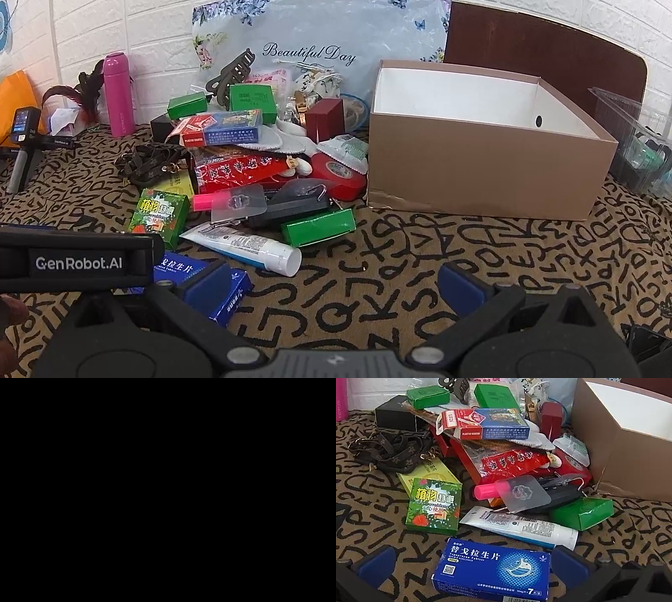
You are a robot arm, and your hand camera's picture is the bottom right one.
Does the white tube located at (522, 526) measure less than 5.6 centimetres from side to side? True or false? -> true
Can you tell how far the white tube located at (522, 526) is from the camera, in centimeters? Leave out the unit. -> 26.3
